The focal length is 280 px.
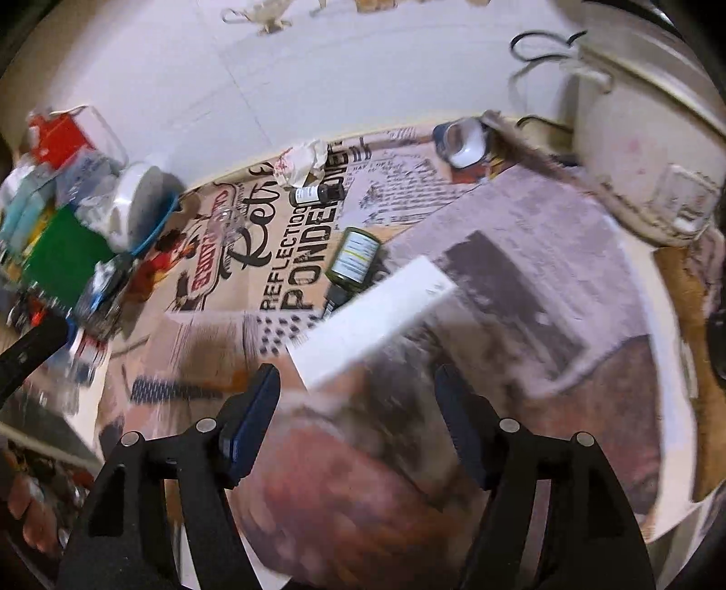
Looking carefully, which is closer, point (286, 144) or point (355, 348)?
point (355, 348)

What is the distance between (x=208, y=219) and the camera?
456 millimetres

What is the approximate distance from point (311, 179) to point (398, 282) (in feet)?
0.796

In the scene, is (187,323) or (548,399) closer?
(548,399)

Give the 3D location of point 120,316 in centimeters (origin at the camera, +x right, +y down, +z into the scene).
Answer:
(-42.1, 2.9, 36.7)

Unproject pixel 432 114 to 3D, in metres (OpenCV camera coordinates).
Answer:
(0.120, -0.287, 0.350)

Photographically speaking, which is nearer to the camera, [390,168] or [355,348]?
[355,348]

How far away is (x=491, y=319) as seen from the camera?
0.223m

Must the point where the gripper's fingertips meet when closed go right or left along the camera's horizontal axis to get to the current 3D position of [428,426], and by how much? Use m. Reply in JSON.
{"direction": "right", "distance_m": 0.056}

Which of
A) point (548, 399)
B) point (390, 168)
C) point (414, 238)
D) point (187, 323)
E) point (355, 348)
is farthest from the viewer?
point (390, 168)

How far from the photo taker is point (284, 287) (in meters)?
0.310

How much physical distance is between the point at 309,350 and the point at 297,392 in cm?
4.2

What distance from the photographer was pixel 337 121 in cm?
37.9

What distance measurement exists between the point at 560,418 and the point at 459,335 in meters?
0.116

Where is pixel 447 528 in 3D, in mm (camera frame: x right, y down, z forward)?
(69, 170, 146)

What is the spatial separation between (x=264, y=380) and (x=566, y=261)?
0.290 metres

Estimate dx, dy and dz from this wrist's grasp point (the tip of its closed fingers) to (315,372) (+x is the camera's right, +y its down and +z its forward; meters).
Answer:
(-0.037, 0.029, 0.116)

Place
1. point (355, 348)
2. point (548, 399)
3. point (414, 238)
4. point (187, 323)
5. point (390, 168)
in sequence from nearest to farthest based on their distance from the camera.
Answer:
point (548, 399), point (355, 348), point (414, 238), point (187, 323), point (390, 168)

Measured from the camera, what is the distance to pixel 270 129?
39.2 centimetres

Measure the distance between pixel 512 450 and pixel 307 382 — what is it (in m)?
0.203

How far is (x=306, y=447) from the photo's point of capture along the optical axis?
8.34 inches

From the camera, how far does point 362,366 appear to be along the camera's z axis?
9.30 inches

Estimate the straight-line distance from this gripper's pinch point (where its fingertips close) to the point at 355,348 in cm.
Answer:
11.6

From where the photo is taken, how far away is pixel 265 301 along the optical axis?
1.007ft

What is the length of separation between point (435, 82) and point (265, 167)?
32.0cm

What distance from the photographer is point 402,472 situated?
181 millimetres

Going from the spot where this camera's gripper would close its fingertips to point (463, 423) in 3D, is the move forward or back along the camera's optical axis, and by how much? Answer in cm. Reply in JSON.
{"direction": "back", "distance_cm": 4.8}
